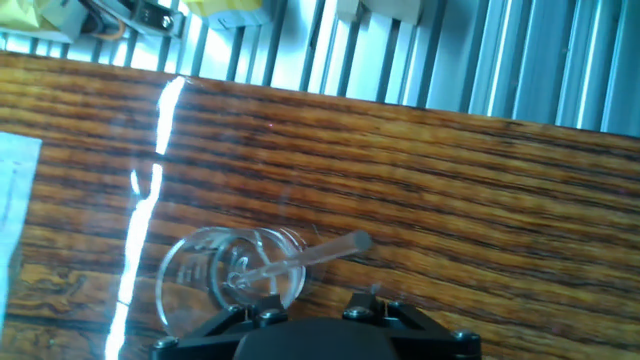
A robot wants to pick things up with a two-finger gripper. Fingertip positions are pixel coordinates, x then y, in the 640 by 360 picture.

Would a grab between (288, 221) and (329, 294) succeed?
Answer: Yes

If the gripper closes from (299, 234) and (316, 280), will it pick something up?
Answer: Yes

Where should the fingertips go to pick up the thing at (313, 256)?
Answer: [[300, 235], [314, 278]]

